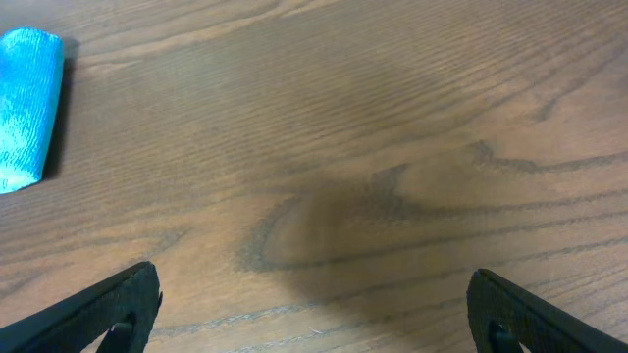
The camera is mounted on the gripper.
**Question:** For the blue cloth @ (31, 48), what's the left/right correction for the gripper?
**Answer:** 0.250 m left

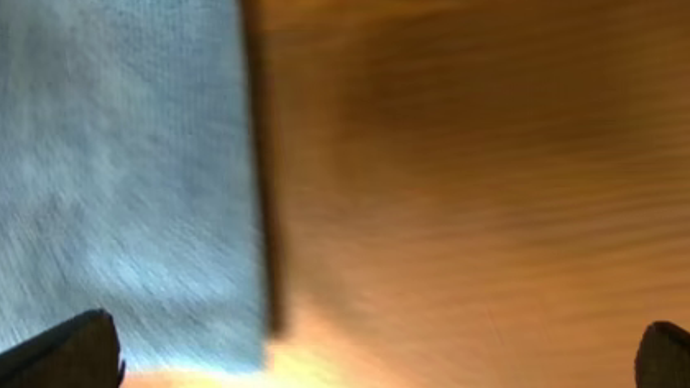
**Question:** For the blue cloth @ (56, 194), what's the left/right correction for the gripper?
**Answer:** 0.100 m left

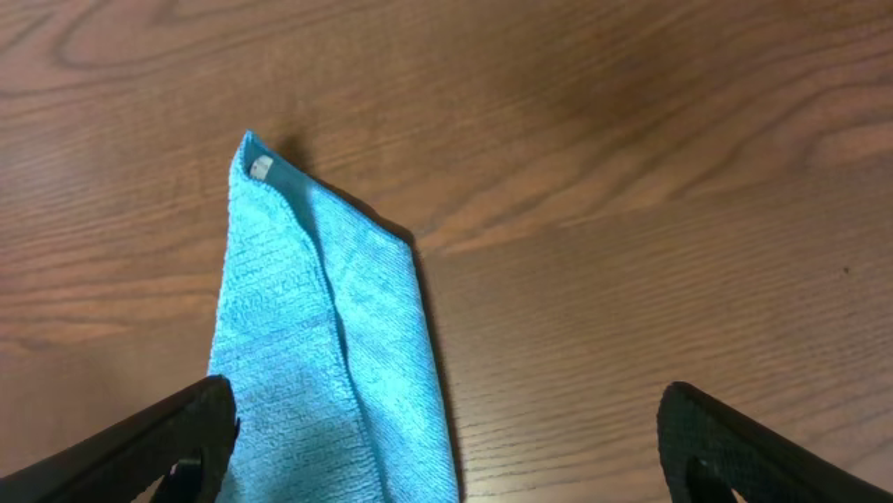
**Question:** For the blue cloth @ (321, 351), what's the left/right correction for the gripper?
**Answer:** 0.080 m left

